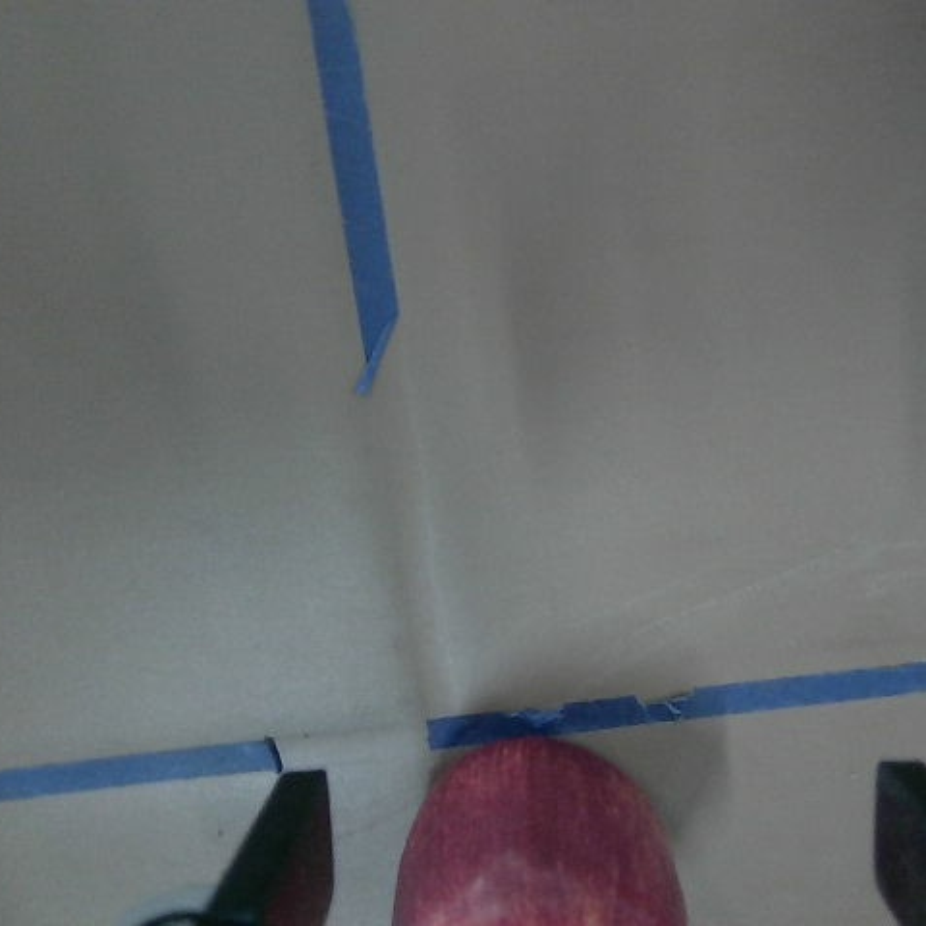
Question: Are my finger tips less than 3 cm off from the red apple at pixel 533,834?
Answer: No

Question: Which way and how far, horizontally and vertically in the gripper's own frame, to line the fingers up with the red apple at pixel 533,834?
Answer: Left by 1.1 cm, down by 3.5 cm

